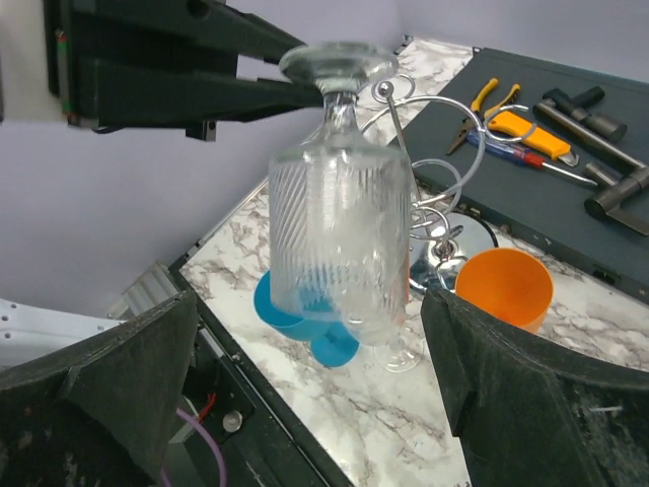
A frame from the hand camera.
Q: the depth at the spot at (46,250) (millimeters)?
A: 643 mm
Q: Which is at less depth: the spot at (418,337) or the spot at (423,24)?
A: the spot at (418,337)
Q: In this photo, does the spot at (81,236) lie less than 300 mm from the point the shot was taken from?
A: no
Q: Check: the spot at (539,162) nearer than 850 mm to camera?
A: yes
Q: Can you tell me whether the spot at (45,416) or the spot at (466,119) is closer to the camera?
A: the spot at (45,416)
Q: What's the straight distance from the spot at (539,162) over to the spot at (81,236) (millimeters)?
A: 726 mm
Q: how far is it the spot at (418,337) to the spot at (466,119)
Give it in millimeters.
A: 352 mm
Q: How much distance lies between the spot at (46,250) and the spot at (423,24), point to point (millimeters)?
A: 848 mm
